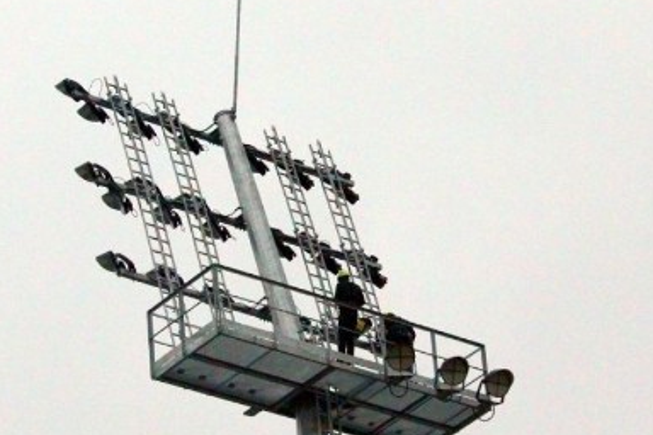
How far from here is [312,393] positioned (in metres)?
47.3

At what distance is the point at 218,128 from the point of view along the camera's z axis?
53.4 m

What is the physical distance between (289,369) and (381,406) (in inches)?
94.6

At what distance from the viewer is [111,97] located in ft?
170

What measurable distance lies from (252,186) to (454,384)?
24.7ft

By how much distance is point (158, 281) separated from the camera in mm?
47431

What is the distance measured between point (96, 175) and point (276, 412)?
638cm

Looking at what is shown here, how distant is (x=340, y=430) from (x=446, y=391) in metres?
2.39

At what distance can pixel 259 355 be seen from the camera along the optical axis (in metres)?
45.9

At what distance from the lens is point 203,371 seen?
46035mm

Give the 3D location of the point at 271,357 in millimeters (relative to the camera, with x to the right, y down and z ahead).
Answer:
(-1075, 2728, 46057)

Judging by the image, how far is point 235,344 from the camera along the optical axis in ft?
149

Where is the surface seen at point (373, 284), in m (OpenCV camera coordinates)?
(1.04, 1.49, 52.50)

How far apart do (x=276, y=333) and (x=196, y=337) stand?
194cm

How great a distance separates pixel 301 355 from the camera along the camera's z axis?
4615 centimetres

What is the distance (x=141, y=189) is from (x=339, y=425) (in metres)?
6.72

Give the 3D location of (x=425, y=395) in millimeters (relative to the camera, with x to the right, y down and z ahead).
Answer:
(1987, 3549, 47253)

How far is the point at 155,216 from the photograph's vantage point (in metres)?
49.5
